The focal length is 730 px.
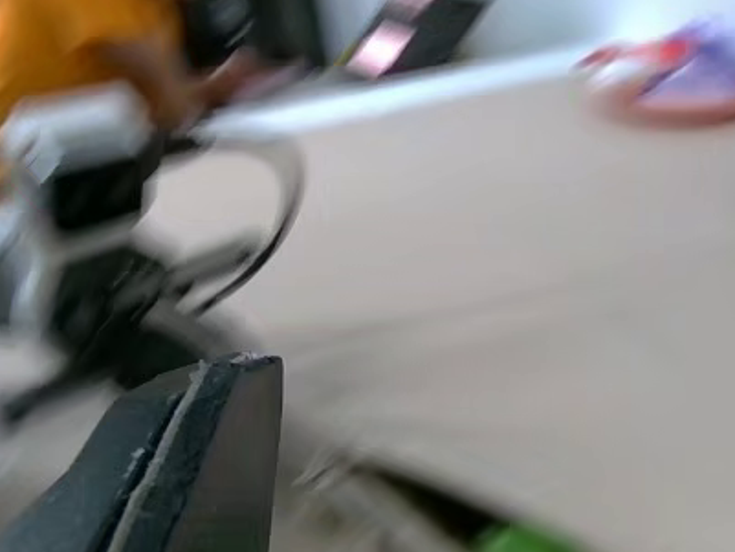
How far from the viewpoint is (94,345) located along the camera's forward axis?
340mm

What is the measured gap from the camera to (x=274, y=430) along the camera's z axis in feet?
0.322

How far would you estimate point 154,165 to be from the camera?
321mm

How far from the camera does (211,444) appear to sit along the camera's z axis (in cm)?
7.2

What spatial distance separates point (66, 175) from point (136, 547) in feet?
0.827

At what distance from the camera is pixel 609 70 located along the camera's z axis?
82.0 centimetres

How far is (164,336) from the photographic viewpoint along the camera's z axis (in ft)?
1.133

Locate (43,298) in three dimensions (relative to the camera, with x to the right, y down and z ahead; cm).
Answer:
(-13.3, 0.9, 31.2)

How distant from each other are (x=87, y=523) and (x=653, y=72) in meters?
0.864

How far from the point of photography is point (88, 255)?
306 mm

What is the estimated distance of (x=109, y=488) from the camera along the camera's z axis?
0.066 metres

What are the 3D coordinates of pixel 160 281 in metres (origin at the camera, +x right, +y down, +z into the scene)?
(-0.098, 0.003, 0.356)

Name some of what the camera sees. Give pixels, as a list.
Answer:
- orange shirt (68, 10)
